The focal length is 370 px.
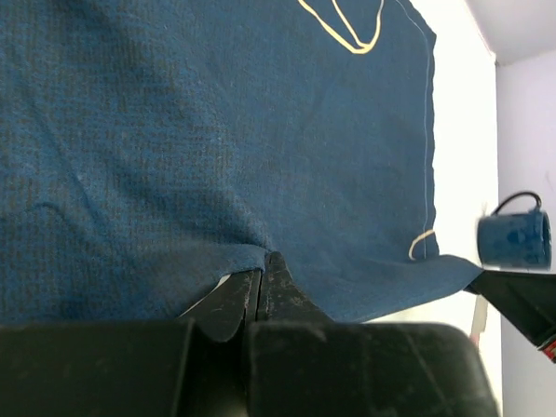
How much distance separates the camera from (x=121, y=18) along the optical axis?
149 millimetres

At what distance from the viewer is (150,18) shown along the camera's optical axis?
15.8 cm

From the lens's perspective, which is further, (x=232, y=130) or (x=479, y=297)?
(x=479, y=297)

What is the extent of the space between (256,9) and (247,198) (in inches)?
4.70

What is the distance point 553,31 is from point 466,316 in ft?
1.84

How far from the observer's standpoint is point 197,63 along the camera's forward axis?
18.3 cm

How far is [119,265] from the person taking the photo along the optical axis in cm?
14.8

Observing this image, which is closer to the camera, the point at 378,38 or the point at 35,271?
the point at 35,271

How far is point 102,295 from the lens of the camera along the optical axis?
0.14 m

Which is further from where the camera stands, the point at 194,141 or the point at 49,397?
the point at 194,141

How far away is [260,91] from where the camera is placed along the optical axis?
0.23 metres

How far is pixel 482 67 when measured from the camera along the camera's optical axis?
0.69 meters

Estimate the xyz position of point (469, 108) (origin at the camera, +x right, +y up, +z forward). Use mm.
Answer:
(316, 165, 598)

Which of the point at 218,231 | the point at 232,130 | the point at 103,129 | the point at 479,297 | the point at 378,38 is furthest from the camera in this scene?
the point at 479,297

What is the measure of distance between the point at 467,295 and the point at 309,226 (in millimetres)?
380

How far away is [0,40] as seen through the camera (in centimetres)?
12.8

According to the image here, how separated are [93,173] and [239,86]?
0.334 ft

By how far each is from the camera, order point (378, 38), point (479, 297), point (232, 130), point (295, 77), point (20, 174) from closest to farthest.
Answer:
point (20, 174)
point (232, 130)
point (295, 77)
point (378, 38)
point (479, 297)

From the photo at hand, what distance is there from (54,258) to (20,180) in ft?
0.10

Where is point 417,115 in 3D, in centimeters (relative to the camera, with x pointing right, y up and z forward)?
(15.8, 10.5, 41.2)

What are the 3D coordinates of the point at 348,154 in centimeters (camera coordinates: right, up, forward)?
(5.8, 4.4, 29.8)

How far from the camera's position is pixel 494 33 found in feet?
2.24

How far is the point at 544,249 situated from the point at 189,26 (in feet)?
1.92
